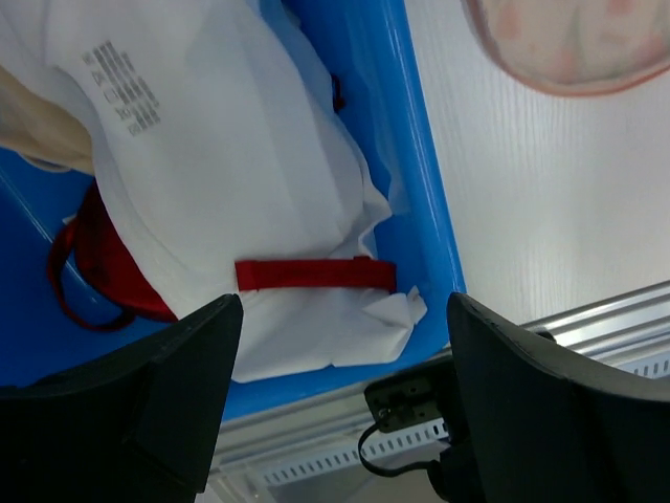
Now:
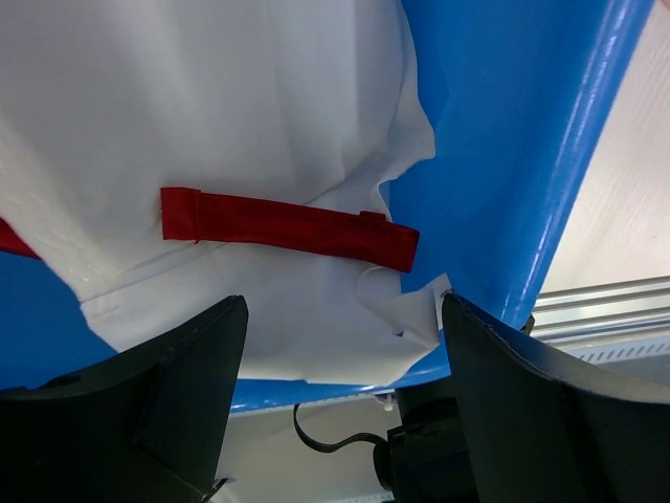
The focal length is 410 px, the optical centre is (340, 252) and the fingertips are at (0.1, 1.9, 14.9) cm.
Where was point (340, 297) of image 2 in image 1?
[349, 310]
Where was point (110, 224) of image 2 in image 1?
[212, 291]
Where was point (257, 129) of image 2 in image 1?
[284, 220]
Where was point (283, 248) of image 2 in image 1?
[310, 287]
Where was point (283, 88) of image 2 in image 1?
[292, 194]
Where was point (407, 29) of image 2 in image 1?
[357, 148]
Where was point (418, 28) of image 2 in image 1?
[362, 148]
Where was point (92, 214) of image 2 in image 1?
[203, 286]
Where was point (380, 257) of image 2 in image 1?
[371, 282]
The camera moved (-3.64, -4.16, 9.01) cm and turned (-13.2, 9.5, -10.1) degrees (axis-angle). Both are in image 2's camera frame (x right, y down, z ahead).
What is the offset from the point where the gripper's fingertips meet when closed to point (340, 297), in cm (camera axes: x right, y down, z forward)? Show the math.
Same point in image 1: (349, 310)
Lens distortion: small
Without the rotation = (349, 310) rotated by (13.2, -9.5, 10.1) degrees = (279, 210)
Parallax in y = 210 - 297 = -87 px
Pixels from centre = 210 - 252 = -42 px
Depth = (focal length × move down - pixels from centre × move ahead) / parallax = (410 × (-4.16) - (-42) × 9.01) / (-87) = (-1705.6 - (-378.42)) / (-87) = -1327.18 / (-87) = 15.3 cm
Right of the camera = (x - centre x) × depth / focal length = (340 - 340) × 15.3 / 410 = 0.0 cm
Down from the camera = (y - centre y) × depth / focal length = (297 - 252) × 15.3 / 410 = 1.7 cm
From the fingertips = (right, down, depth) - fingertips = (0.0, 1.7, 15.3) - (0.1, 1.9, 14.9) = (-0.1, -0.2, 0.4) cm
Between the fingers? yes
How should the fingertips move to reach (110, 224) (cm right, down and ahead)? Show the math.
Same point in image 1: (212, 291)
Lens distortion: small
Without the rotation = (212, 291) rotated by (13.2, -9.5, 10.1) degrees = (134, 164)
Parallax in y = 164 - 224 = -60 px
Pixels from centre = 164 - 252 = -88 px
Depth = (focal length × move down - pixels from centre × move ahead) / parallax = (410 × (-4.16) - (-88) × 9.01) / (-60) = (-1705.6 - (-792.88)) / (-60) = -912.72 / (-60) = 15.2 cm
Right of the camera = (x - centre x) × depth / focal length = (110 - 340) × 15.2 / 410 = -8.5 cm
Down from the camera = (y - centre y) × depth / focal length = (224 - 252) × 15.2 / 410 = -1.0 cm
From the fingertips = (right, down, depth) - fingertips = (-8.5, -1.0, 15.2) - (0.1, 1.9, 14.9) = (-8.6, -2.9, 0.3) cm
Between the fingers? no
